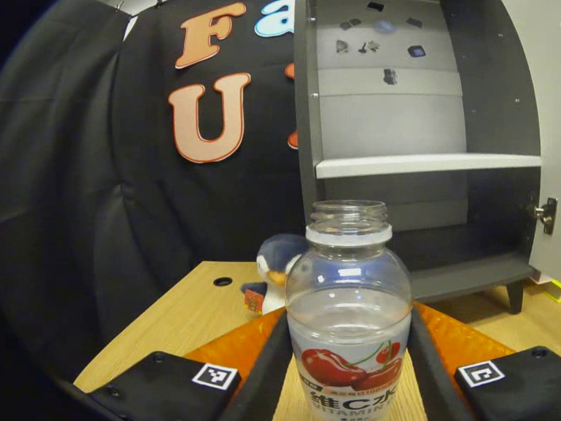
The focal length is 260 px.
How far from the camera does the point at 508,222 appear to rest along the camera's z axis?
32.0 centimetres

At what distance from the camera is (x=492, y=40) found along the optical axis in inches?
9.82

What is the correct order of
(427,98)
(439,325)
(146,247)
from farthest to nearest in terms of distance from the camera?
(146,247)
(427,98)
(439,325)

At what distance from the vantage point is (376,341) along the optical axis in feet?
0.317

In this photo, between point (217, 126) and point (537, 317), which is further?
point (217, 126)

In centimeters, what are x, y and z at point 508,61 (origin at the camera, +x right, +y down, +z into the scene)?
(37.7, -30.3, 23.1)

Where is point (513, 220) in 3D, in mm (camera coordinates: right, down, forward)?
(398, 27, 304)

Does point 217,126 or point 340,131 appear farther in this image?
point 217,126

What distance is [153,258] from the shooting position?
944 millimetres

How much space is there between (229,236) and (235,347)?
2.515 feet

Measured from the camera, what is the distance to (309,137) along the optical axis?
11.20 inches

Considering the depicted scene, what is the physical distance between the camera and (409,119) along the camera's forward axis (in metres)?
0.491

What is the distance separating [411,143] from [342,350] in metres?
0.545

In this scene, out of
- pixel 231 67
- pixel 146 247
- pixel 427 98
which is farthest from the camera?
pixel 146 247

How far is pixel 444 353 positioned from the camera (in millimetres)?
75

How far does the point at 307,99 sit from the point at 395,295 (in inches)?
10.16

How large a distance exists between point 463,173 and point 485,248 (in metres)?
0.219

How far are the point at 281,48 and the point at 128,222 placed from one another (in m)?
0.910

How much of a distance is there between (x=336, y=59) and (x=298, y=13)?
0.309 m

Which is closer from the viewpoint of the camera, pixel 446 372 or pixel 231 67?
pixel 446 372

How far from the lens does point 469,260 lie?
329 mm

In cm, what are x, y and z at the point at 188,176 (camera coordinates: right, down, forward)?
(-32.7, -12.8, 84.9)

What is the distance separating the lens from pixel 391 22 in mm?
445
